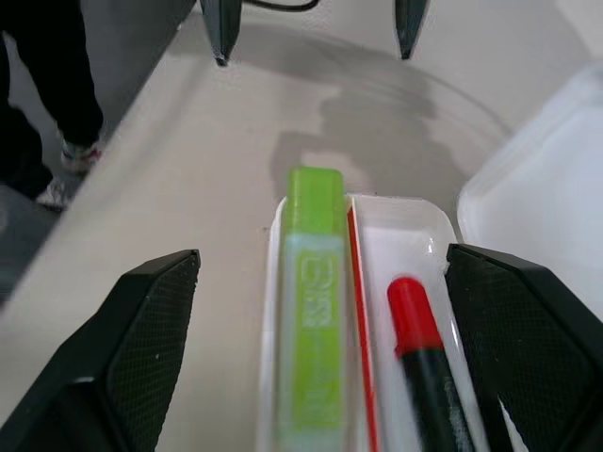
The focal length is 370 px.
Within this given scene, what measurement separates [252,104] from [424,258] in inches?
6.64

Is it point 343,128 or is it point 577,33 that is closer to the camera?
point 343,128

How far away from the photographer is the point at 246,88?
291 mm

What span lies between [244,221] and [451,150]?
162mm

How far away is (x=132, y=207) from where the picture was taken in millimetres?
214

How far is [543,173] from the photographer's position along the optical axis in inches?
6.05

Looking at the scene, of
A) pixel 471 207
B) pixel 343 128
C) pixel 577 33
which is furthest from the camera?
pixel 577 33

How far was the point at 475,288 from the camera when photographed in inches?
3.51

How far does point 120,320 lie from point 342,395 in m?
0.117

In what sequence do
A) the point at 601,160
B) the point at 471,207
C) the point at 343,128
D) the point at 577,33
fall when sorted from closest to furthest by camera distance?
1. the point at 601,160
2. the point at 471,207
3. the point at 343,128
4. the point at 577,33

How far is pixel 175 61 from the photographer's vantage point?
11.99 inches

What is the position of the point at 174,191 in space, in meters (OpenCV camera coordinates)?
(-0.073, -0.020, 0.223)

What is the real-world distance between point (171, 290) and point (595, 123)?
0.506ft

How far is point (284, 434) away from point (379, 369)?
5.0 centimetres

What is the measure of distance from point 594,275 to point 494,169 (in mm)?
69

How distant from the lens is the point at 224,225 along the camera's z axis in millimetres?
209

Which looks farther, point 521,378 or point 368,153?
point 368,153

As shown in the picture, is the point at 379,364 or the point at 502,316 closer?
the point at 502,316

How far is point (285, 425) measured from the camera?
148mm

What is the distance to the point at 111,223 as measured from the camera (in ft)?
0.676

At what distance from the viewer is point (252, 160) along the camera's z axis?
0.244 m

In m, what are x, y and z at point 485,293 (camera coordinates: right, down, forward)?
(0.043, 0.016, 0.084)

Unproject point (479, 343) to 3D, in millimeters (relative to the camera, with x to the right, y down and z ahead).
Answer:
(42, 27, 84)
